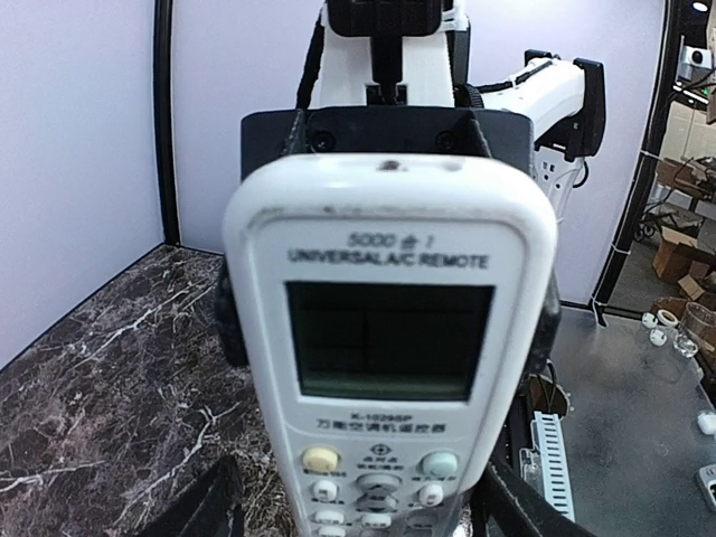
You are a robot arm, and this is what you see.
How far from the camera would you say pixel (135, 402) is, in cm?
44.0cm, roughly.
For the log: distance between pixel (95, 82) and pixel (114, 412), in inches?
roughly 23.0in
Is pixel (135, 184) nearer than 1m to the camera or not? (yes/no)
Yes
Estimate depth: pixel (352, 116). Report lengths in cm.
Looks like 11.5cm.
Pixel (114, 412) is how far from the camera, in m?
It's about 0.418m away.
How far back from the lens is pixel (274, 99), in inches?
Estimated at 27.9in.
